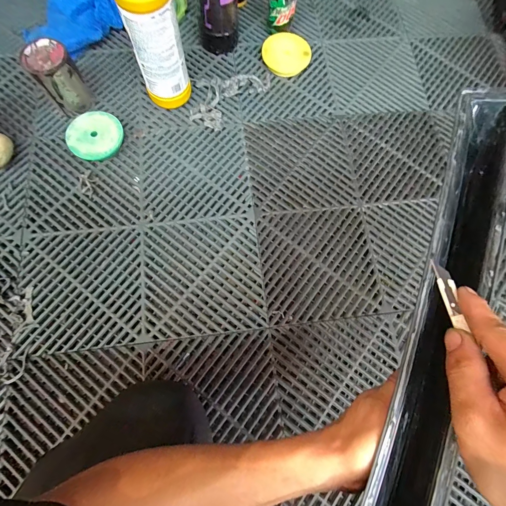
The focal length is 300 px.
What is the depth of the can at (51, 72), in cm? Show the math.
Edges: (29, 42), (89, 109)
Actual size: about 16.4 cm
Size in pixels = sqrt((89 - 29)^2 + (109 - 42)^2) = 90 px
Depth = focal length * actual size / size in pixels = 300 * 16.4 / 90 = 54.7 cm
